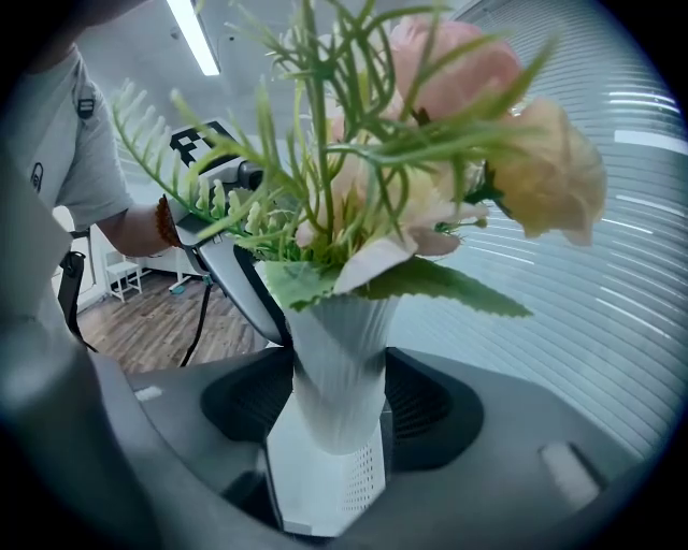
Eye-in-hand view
Operator: Is the spot at pixel <467, 309> or the spot at pixel <410, 299> the nearer one?
Robot: The spot at pixel <467, 309>.
